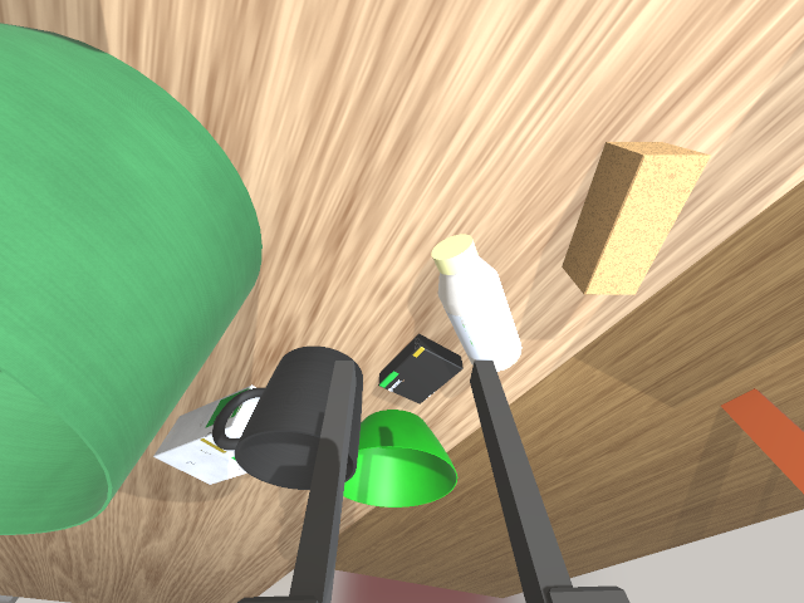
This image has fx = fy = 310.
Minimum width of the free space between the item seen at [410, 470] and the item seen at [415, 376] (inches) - 1.1 in
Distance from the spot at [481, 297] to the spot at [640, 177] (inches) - 4.3 in
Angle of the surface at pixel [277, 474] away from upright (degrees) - 1 degree
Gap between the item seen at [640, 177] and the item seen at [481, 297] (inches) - 2.0 in
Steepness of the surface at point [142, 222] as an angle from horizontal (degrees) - 89 degrees
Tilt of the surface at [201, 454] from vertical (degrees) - 90 degrees
